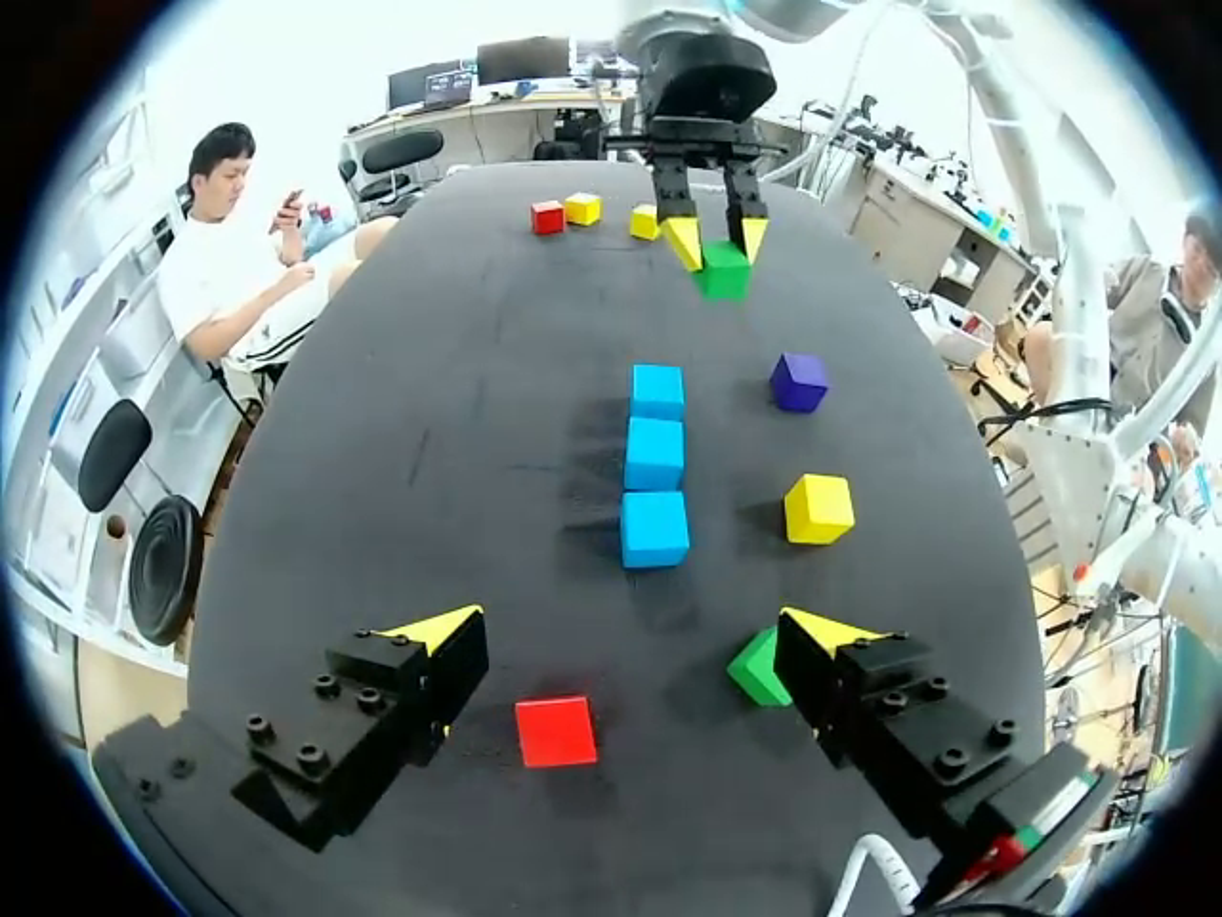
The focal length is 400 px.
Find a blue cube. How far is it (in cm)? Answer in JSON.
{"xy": [652, 520], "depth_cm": 19.4}
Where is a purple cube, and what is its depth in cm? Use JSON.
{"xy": [799, 377], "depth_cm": 25.6}
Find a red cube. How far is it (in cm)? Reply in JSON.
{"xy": [554, 726], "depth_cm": 13.9}
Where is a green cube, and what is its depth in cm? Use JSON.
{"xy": [722, 277], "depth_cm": 23.6}
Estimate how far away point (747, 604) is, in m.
0.20
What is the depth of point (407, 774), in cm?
13.6
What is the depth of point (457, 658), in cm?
8.4
